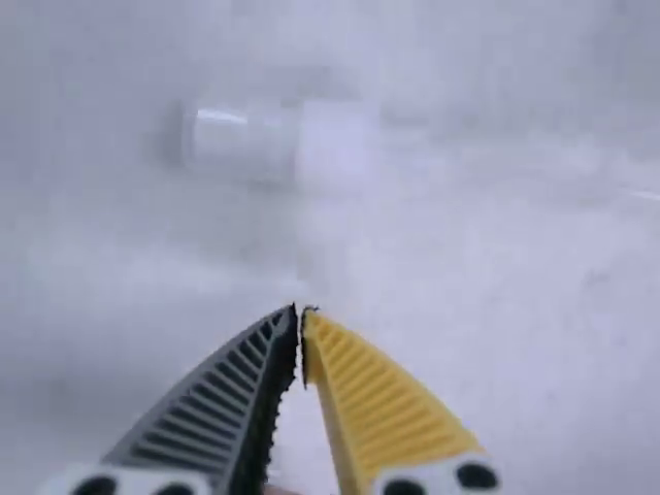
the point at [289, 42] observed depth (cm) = 12.0
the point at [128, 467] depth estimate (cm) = 7.7
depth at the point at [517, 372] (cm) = 16.1
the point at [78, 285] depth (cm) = 14.4
